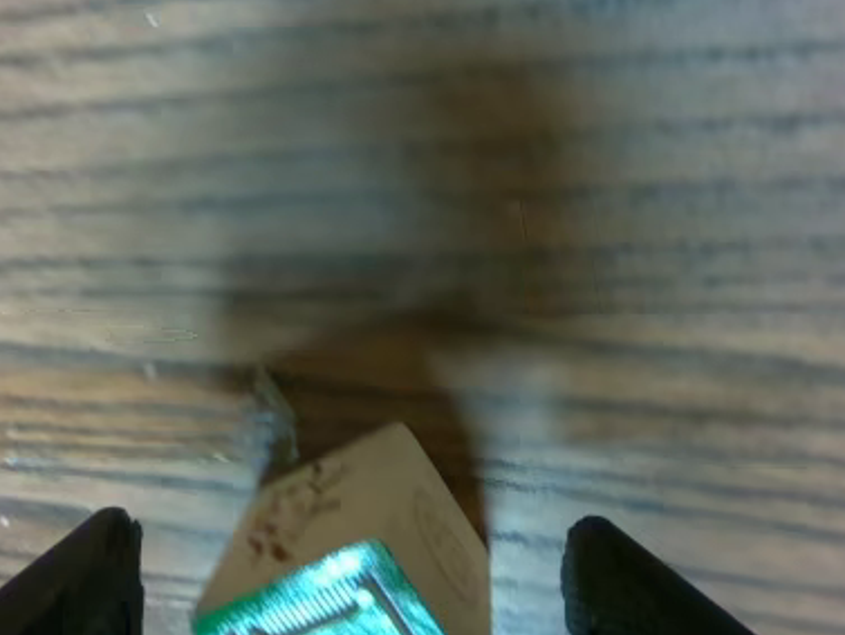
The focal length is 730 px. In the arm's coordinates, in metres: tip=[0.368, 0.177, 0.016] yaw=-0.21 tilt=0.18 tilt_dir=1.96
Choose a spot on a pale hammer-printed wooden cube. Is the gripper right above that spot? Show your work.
Pale hammer-printed wooden cube: pixel (344, 604)
Where the gripper would land: (368, 551)
Error right in the picture ≈ -0.002 m
Error up in the picture ≈ -0.001 m
Picture right, in the arm's axes = (cos(yaw), sin(yaw)) = (cos(-0.21), sin(-0.21)) = (0.978, -0.208)
Picture up, in the arm's axes = (-sin(yaw), cos(yaw)) = (0.208, 0.978)
Move = error right * picture right + error up * picture up = -0.002 * (0.978, -0.208) + (-0.001) * (0.208, 0.978) = (-0.002, -0.001) m
Target = tip + move = (0.368, 0.177) + (-0.002, -0.001) = (0.366, 0.176) m
Length of the move = sqrt((-0.002)^2 + (-0.001)^2) = 0.002 m
Lined up (within 0.02 m)? 0.002 < 0.02, so yes
